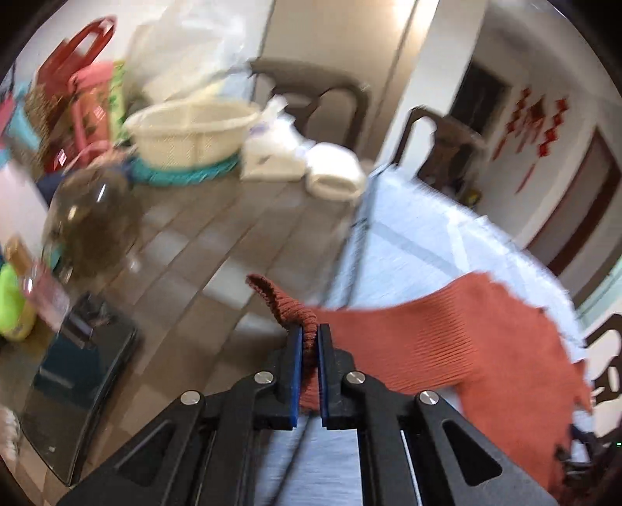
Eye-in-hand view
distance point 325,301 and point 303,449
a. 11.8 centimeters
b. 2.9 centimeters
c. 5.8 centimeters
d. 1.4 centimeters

a.

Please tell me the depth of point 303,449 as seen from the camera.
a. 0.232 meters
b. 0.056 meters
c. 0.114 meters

c.

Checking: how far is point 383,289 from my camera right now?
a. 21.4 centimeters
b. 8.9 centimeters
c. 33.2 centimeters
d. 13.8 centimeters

a.

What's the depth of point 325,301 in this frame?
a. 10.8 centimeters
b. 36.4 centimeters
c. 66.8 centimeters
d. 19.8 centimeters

d.

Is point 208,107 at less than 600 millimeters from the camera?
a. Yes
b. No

a.

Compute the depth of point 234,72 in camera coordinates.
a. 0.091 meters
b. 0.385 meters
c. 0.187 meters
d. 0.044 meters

b.

